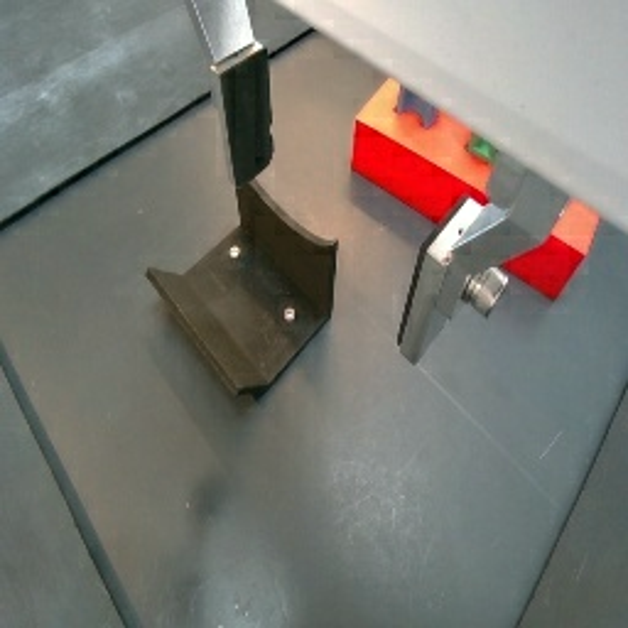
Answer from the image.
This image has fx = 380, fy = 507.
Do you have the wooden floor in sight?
no
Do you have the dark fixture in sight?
yes
